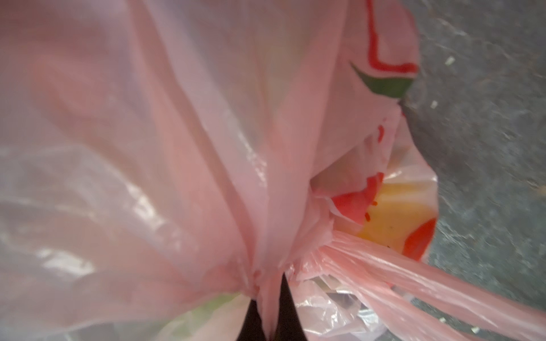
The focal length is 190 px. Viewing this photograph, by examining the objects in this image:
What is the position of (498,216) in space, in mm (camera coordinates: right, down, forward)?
(219, 43, 184)

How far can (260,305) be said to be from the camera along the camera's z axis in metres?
0.069

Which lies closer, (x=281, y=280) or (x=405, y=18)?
(x=281, y=280)

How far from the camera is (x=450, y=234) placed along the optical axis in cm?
18.8

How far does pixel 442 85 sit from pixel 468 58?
24 mm

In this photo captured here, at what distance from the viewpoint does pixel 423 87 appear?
0.148 m

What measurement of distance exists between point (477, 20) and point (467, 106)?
56 mm

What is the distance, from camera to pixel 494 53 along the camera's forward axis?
143 mm

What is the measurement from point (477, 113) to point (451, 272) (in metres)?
0.153

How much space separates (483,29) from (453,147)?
0.081 meters

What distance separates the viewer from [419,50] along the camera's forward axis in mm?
140

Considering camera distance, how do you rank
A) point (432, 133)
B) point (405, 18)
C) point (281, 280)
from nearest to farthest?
1. point (281, 280)
2. point (405, 18)
3. point (432, 133)

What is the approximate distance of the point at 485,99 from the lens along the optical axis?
0.499ft

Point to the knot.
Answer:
(313, 241)

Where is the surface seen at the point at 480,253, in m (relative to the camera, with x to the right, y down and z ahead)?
(0.215, 0.081, 0.196)

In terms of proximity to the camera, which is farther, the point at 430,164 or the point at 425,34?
the point at 430,164

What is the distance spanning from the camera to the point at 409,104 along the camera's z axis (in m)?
0.151

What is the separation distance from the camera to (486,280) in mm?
207

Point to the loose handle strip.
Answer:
[414,283]
